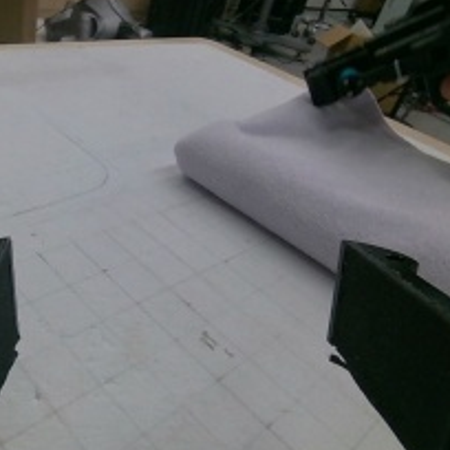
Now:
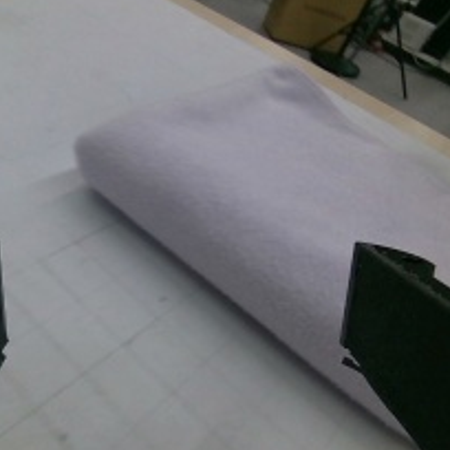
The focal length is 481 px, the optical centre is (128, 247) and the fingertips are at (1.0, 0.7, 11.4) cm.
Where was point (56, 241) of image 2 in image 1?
[168, 202]
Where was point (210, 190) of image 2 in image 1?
[274, 170]
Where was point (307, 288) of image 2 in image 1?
[348, 231]
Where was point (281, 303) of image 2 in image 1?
[329, 243]
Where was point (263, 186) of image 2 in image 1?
[316, 171]
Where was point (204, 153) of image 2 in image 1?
[270, 148]
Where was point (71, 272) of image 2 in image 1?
[182, 220]
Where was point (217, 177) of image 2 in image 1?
[280, 162]
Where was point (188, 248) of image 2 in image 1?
[261, 209]
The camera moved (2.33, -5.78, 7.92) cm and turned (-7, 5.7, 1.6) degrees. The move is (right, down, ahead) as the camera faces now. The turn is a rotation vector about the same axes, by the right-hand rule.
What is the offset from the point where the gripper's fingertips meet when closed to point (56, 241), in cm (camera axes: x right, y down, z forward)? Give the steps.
Same point in image 1: (168, 202)
Lens distortion: small
Corrected for the turn = (168, 202) rotated by (7, -5.7, -1.6) degrees = (118, 141)
Shift in y = 141 - 241 = -100 px
Pixels from centre = 141 - 247 = -106 px
Depth = (focal length * move down - pixels from centre * move ahead) / shift = (481 * (-5.78) - (-106) * 7.92) / (-100) = (-2780.18 - (-839.52)) / (-100) = -1940.66 / (-100) = 19.4 cm
Right of the camera = (x - centre x) * depth / focal length = (56 - 128) * 19.4 / 481 = -2.9 cm
Down from the camera = (y - centre y) * depth / focal length = (241 - 247) * 19.4 / 481 = -0.2 cm
From the fingertips = (right, down, depth) - fingertips = (-2.9, -0.2, 19.4) - (1.0, 0.7, 11.4) = (-3.9, -0.9, 8.0) cm
Between the fingers? no
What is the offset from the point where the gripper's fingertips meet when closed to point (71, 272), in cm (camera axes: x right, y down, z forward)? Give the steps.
Same point in image 1: (182, 220)
Lens distortion: small
Corrected for the turn = (182, 220) rotated by (7, -5.7, -1.6) degrees = (133, 160)
Shift in y = 160 - 272 = -112 px
Pixels from centre = 160 - 247 = -87 px
Depth = (focal length * move down - pixels from centre * move ahead) / shift = (481 * (-5.78) - (-87) * 7.92) / (-112) = (-2780.18 - (-689.04)) / (-112) = -2091.14 / (-112) = 18.7 cm
Right of the camera = (x - centre x) * depth / focal length = (71 - 128) * 18.7 / 481 = -2.2 cm
Down from the camera = (y - centre y) * depth / focal length = (272 - 247) * 18.7 / 481 = 1.0 cm
From the fingertips = (right, down, depth) - fingertips = (-2.2, 1.0, 18.7) - (1.0, 0.7, 11.4) = (-3.2, 0.3, 7.3) cm
Between the fingers? no
